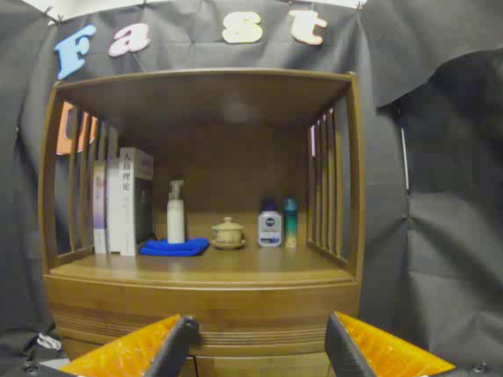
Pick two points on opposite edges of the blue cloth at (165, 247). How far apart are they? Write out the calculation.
Physical size ≈ 15.7 cm
Edge pixels: (140, 249), (208, 246)
Apparent size = sqrt((208 - 140)^2 + (249 - 246)^2) = 68 px
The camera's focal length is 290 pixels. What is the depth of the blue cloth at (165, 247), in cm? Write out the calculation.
Depth = focal length * physical size / apparent size = 290 * 15.7 / 68 = 67.0 cm
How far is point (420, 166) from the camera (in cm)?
95.1
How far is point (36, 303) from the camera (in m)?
1.02
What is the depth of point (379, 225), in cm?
100.0
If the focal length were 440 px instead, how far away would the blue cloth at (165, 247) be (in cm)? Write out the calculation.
Depth = focal length * physical size / apparent size = 440 * 15.7 / 68 = 101.6 cm
